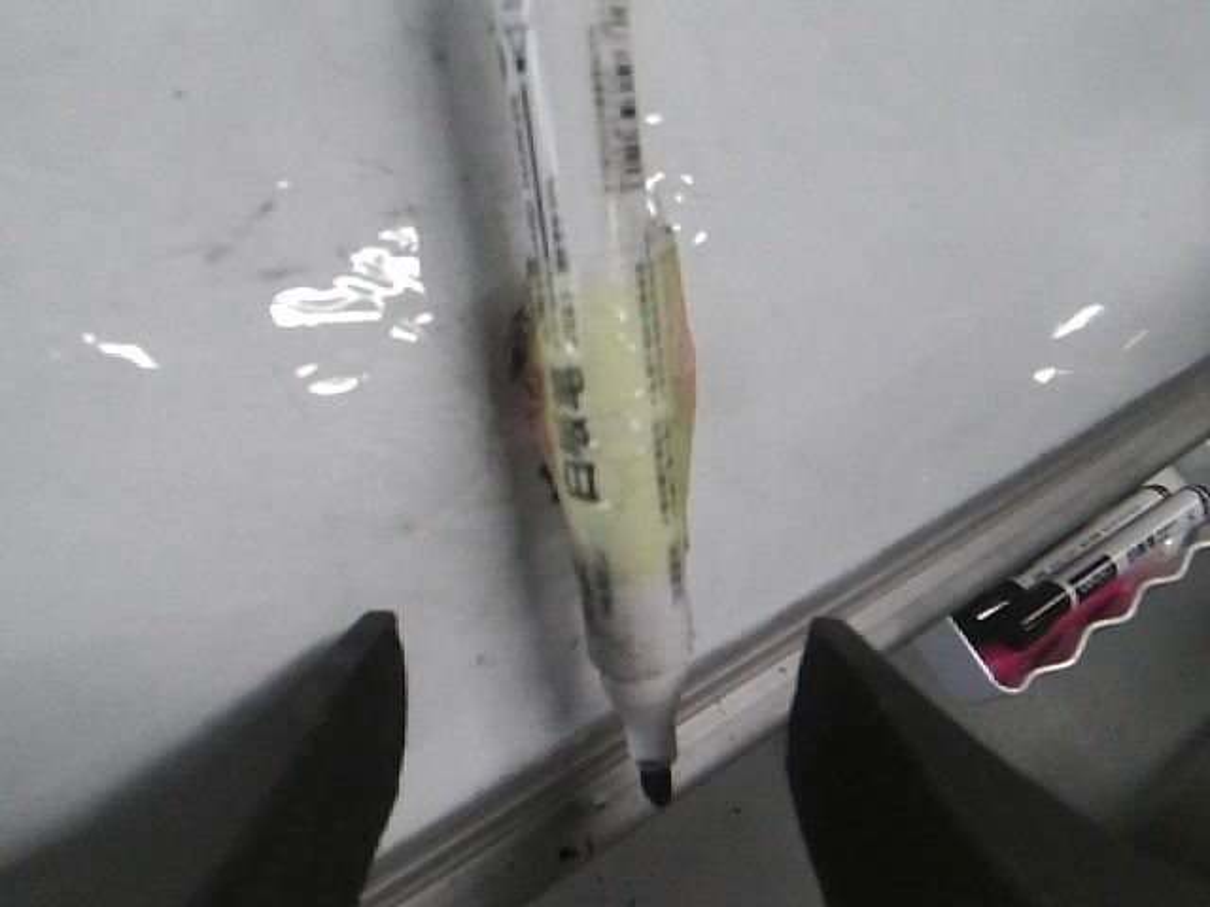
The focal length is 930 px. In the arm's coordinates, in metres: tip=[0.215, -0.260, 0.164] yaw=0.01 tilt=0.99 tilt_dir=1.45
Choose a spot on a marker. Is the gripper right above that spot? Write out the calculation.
Marker: pixel (617, 473)
Where the gripper would land: (550, 761)
Gap right in the image ≈ -0.001 m
Gap up in the image ≈ 0.023 m
Image right, in the arm's axes = (cos(yaw), sin(yaw)) = (cos(0.01), sin(0.01)) = (1.000, 0.010)
Image up, in the arm's axes = (-sin(yaw), cos(yaw)) = (-0.010, 1.000)
Move = gap right × image right + gap up × image up = -0.001 × (1.000, 0.010) + 0.023 × (-0.010, 1.000) = (-0.001, 0.023) m
Goal = tip + move = (0.215, -0.260) + (-0.001, 0.023) = (0.214, -0.237) m
Length of the move = √((-0.001)² + 0.023²) = 0.023 m
Lined up (within 0.02 m)? 0.023 ≥ 0.02, so no
